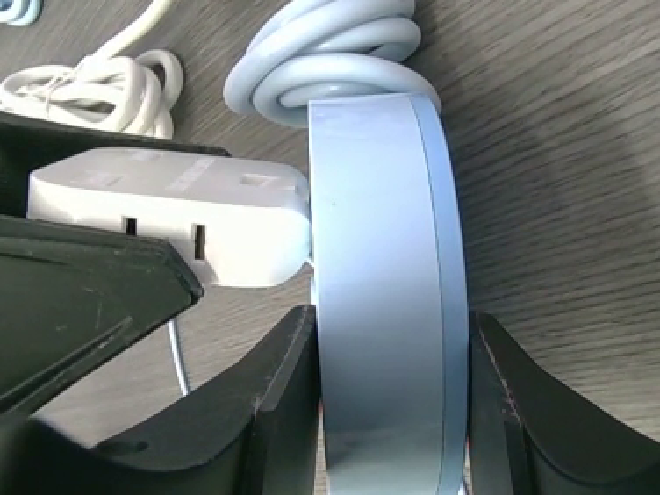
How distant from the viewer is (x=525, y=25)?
6.93 inches

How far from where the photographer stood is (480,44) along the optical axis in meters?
0.188

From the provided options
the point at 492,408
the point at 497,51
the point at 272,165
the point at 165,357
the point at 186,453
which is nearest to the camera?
the point at 186,453

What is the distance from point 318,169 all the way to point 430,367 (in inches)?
1.68

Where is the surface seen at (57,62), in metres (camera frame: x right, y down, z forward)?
(-0.158, -0.108, 0.419)

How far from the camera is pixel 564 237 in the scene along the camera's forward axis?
0.575 ft

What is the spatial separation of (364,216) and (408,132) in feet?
0.073

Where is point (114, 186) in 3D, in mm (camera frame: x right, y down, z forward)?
(-42, -12, 140)

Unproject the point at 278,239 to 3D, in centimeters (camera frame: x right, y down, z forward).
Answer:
(-0.9, -0.1, 13.2)

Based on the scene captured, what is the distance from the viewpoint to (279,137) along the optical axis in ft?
0.866

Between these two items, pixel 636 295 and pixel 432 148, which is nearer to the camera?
pixel 432 148

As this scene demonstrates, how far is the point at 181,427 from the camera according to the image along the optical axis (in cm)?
8.3

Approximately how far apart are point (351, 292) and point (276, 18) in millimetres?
91

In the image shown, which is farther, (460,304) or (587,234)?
(587,234)

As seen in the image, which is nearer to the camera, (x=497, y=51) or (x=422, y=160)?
(x=422, y=160)

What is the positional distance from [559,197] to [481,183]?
1.01 inches

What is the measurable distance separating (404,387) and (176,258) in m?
0.048

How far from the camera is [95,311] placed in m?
0.130

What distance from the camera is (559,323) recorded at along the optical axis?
180 mm

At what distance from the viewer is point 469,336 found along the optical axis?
129 mm

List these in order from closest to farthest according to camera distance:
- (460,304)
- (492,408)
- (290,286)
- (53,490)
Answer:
(53,490)
(492,408)
(460,304)
(290,286)

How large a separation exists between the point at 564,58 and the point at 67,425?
0.434 meters

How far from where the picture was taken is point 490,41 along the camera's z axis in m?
0.185
